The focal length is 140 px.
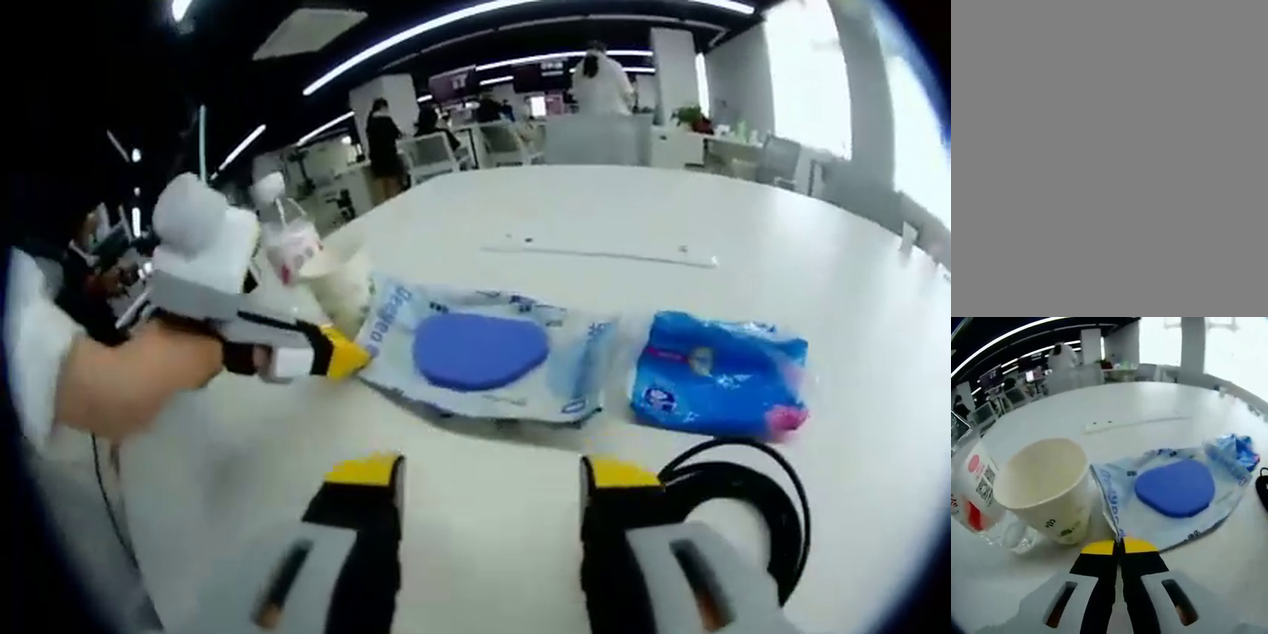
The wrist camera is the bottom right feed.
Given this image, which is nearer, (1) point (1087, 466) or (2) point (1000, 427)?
(1) point (1087, 466)

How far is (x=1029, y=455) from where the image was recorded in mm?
102

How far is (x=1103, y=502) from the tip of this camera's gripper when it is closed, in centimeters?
3.3

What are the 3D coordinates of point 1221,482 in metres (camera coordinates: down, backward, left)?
(0.008, -0.146, -0.152)

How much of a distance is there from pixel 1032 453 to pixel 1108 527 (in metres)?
0.10

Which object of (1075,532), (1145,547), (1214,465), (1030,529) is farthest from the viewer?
(1214,465)

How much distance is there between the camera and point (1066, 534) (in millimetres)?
97

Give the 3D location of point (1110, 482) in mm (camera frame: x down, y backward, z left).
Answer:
(8, -157, -2)

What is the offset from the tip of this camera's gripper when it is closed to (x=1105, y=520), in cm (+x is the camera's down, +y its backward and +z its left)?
(-0.7, -1.8, 0.6)

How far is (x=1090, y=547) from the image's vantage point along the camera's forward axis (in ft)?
0.28

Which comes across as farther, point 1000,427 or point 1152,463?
point 1000,427

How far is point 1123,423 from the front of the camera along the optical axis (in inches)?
11.35

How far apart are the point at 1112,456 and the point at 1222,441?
19.9 cm

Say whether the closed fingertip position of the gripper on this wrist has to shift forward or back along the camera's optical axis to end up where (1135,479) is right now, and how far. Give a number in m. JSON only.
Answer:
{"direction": "forward", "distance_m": 0.042}

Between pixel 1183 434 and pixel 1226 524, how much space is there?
0.20 meters

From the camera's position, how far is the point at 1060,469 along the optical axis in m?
0.11

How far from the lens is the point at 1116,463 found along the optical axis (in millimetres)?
178

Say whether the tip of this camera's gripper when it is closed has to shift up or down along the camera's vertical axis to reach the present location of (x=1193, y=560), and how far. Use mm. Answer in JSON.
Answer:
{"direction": "down", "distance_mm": 26}

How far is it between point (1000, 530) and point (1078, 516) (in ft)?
0.45

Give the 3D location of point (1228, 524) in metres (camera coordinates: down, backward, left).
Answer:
(0.056, -0.113, -0.140)

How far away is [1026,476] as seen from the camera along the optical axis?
0.340ft

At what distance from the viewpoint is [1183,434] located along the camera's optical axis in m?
0.25

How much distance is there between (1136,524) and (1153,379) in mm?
3016

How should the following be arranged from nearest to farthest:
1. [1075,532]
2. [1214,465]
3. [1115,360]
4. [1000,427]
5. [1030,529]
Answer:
1. [1075,532]
2. [1030,529]
3. [1214,465]
4. [1000,427]
5. [1115,360]

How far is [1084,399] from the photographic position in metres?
0.47

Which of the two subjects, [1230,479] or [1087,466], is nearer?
[1087,466]

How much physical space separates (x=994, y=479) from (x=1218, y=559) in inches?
8.28
